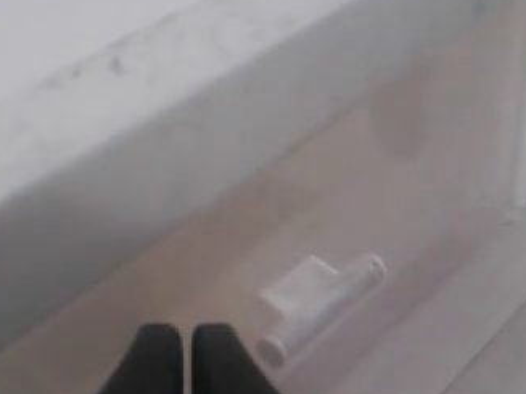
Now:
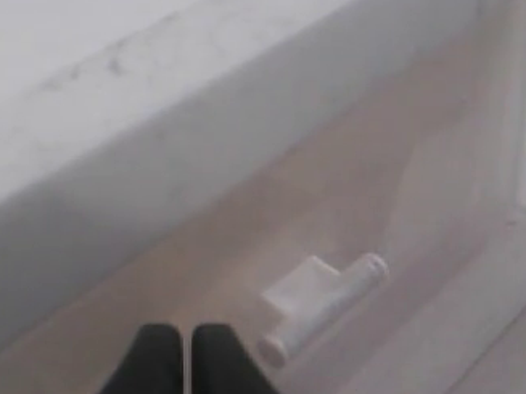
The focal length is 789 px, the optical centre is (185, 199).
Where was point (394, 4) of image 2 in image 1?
[394, 3]
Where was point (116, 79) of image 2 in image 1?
[118, 78]
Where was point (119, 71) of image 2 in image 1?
[121, 70]
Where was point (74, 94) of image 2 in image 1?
[76, 92]
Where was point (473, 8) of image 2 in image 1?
[472, 8]
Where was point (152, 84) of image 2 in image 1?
[153, 82]
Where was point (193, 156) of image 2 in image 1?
[195, 155]
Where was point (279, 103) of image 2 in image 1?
[279, 102]
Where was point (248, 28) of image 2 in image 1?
[249, 27]
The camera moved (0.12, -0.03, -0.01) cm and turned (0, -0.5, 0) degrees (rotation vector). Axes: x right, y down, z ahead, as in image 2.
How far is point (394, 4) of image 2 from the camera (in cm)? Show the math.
Same point in image 1: (394, 3)
Lens distortion: small
Corrected for the turn = (394, 3) rotated by (0, 0.5, 0) degrees = (401, 3)
Disparity in x = 401 - 394 = 7 px, too small to triangulate
Depth: about 14.6 cm
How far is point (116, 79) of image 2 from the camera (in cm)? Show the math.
Same point in image 1: (118, 78)
Lens distortion: small
Corrected for the turn = (118, 78) rotated by (0, 0.5, 0) degrees = (125, 78)
Disparity in x = 125 - 116 = 9 px, too small to triangulate
Depth: about 11.7 cm
